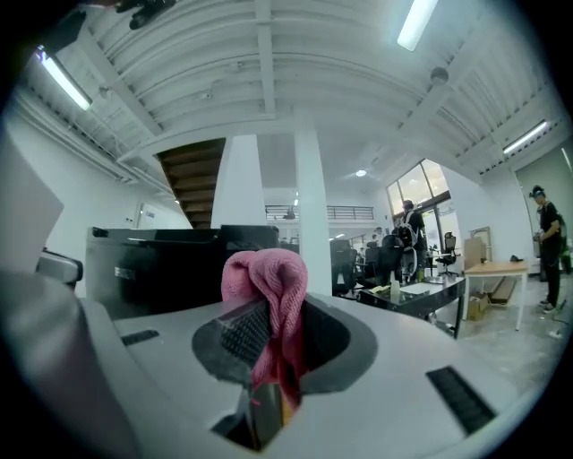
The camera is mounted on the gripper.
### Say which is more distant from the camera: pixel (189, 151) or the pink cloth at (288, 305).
pixel (189, 151)

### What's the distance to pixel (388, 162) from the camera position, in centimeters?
Looks like 486.2 cm.

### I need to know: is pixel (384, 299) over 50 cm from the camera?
yes

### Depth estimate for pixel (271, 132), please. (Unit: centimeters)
Somewhere near 149.5 cm.

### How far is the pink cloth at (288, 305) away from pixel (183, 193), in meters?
Estimated: 3.106 m.

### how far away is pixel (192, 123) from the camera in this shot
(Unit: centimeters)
129.5 cm, roughly.

